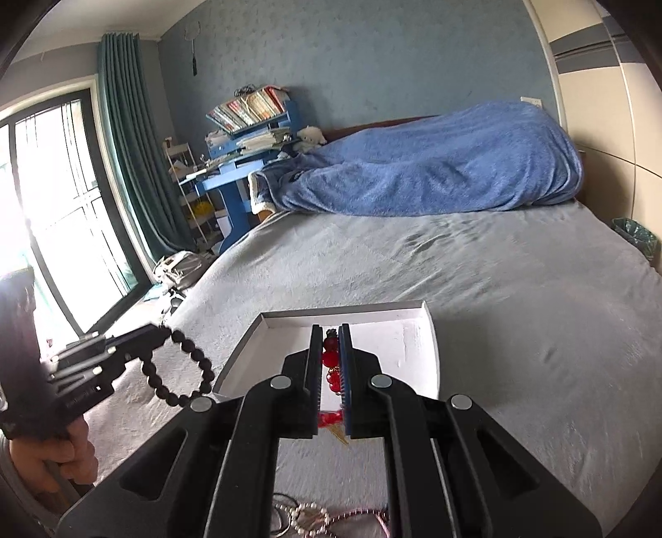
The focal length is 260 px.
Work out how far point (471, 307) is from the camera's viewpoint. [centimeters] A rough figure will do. 38 centimeters
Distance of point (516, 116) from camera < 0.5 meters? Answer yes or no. No
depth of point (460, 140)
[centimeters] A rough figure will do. 81 centimeters
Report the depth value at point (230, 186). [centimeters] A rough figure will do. 188 centimeters
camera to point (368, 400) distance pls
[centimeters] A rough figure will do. 7 centimeters
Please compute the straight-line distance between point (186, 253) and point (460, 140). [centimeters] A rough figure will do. 180 centimeters
